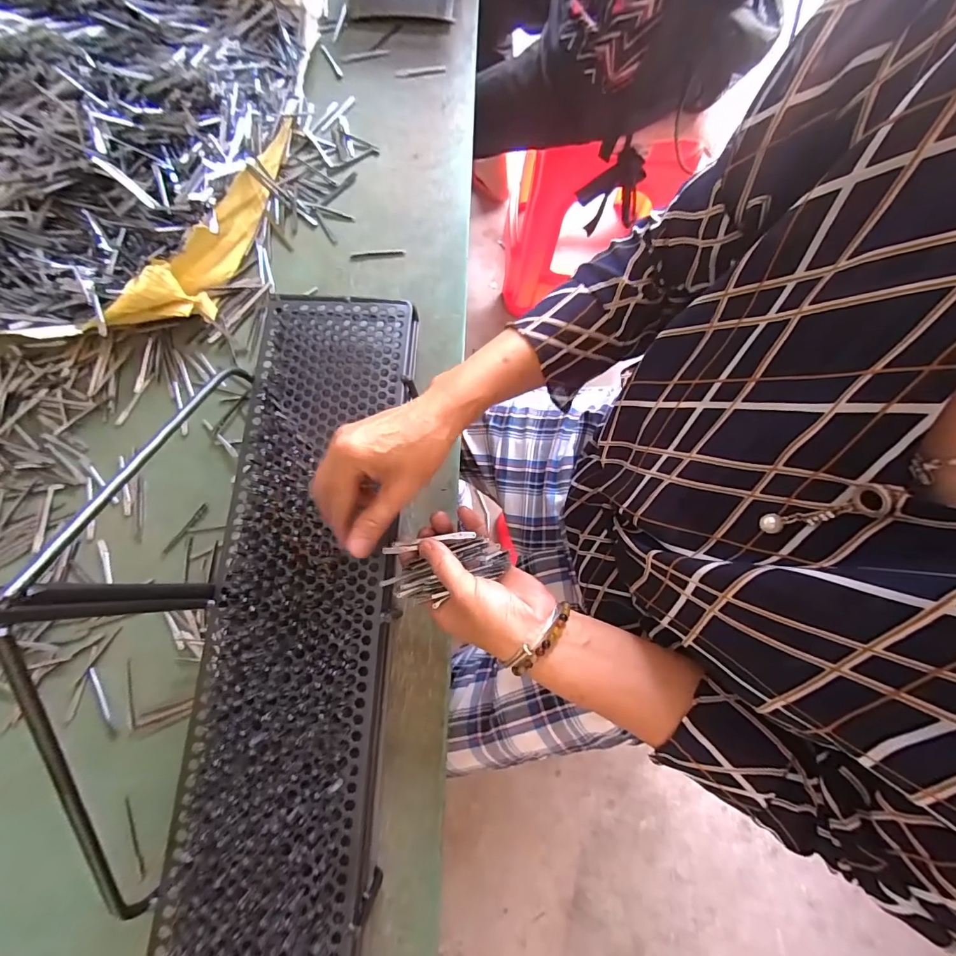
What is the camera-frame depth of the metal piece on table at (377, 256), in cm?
53.1
